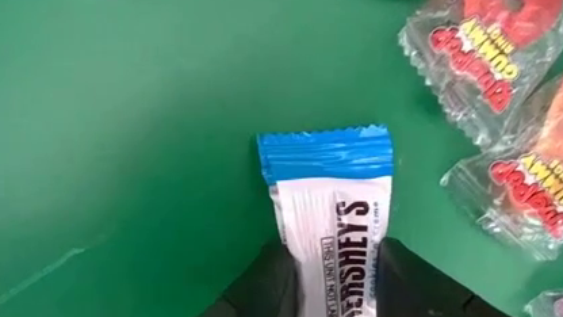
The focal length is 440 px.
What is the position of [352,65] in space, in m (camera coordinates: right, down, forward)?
(0.017, -0.022, 0.104)

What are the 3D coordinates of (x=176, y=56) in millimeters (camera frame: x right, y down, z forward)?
(-23, -22, 95)

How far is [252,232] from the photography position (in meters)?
0.099

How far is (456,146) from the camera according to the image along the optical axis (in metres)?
0.110

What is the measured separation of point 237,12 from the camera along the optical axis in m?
0.098

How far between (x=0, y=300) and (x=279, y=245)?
0.060m

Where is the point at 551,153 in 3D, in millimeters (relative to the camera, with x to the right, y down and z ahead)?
(68, -1, 110)

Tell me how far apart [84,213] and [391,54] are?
3.09 inches

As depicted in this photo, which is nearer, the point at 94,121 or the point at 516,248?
the point at 94,121

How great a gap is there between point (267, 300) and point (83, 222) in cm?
4.6

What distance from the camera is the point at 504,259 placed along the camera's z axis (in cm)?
11.5

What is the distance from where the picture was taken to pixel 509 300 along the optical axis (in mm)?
116

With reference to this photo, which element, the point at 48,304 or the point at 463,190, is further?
the point at 463,190

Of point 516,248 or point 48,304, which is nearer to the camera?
point 48,304

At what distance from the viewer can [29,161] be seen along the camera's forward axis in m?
0.089

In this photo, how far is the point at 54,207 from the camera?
9.0 centimetres

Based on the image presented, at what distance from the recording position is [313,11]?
0.335 feet

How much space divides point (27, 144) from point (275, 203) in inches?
2.07

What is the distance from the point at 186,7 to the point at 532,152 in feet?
0.294

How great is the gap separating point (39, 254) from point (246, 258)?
0.044m

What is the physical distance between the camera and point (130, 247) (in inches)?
3.68
